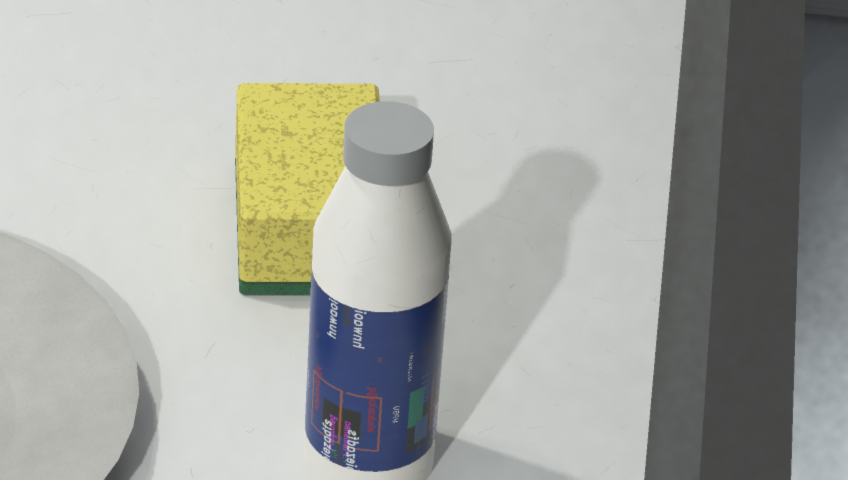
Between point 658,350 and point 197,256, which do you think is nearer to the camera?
point 658,350

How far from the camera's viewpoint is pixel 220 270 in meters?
1.141

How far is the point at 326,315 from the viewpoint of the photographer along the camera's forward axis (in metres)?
1.000

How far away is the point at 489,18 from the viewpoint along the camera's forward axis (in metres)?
1.290

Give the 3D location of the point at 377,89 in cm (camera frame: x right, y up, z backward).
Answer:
(-1.9, 6.1, -117.5)

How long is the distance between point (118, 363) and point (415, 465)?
118 millimetres

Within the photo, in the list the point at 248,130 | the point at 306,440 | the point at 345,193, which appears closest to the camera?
the point at 345,193

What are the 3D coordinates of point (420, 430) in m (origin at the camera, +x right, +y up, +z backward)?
(-0.001, -0.068, -1.032)

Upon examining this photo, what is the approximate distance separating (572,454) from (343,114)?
7.05 inches

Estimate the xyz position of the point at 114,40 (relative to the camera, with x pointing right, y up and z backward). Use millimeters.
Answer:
(-134, 87, -1260)

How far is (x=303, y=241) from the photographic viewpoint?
3.654ft

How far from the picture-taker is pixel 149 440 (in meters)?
1.062

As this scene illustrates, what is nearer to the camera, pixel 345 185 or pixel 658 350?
pixel 345 185

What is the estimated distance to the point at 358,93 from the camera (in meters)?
1.170

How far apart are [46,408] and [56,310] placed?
0.049 metres

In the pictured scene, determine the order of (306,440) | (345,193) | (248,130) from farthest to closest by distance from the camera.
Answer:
(248,130), (306,440), (345,193)

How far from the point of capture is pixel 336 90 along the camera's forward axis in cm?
117.1

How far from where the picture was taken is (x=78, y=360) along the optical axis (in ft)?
3.526

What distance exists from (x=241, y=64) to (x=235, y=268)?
139 millimetres

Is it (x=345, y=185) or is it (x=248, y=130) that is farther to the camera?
(x=248, y=130)

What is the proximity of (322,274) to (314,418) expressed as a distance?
67mm

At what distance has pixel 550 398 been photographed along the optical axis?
1.093 meters

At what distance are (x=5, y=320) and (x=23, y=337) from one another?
0.012 m
